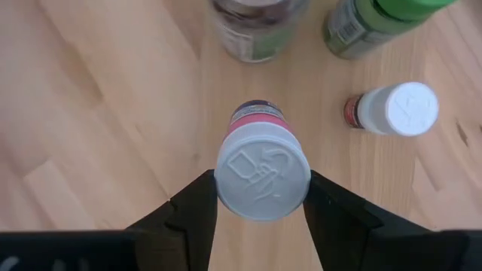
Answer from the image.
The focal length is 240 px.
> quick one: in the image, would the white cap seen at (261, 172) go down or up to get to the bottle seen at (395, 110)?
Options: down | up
up
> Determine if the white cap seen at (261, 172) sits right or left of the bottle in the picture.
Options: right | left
left
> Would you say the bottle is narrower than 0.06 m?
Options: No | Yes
Yes
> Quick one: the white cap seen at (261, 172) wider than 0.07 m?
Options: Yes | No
No
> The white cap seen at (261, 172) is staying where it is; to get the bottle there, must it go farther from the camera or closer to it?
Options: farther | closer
closer
